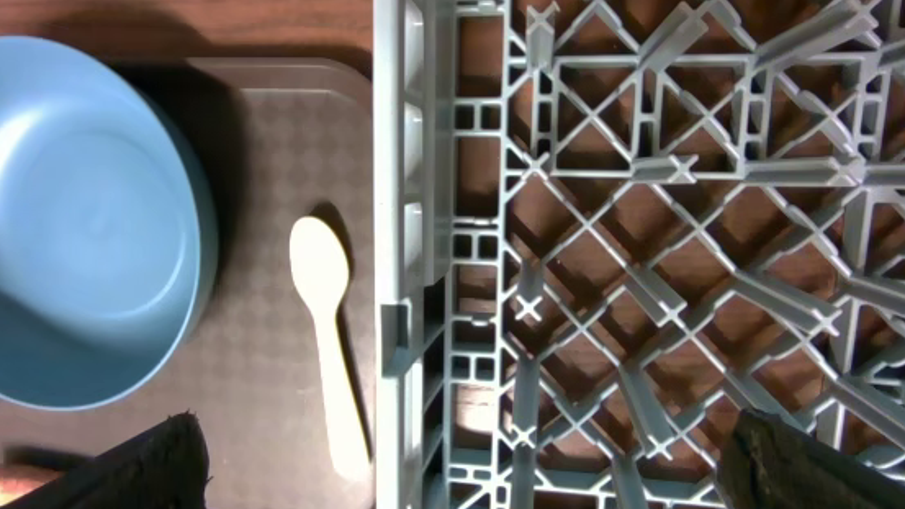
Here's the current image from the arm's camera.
Forward distance along the approach axis, fingertips to the spoon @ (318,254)?
A) 516 mm
B) 126 mm
C) 323 mm
D) 202 mm
D) 202 mm
Should the TCP slide left or right to align with the spoon?
A) right
B) left
B) left
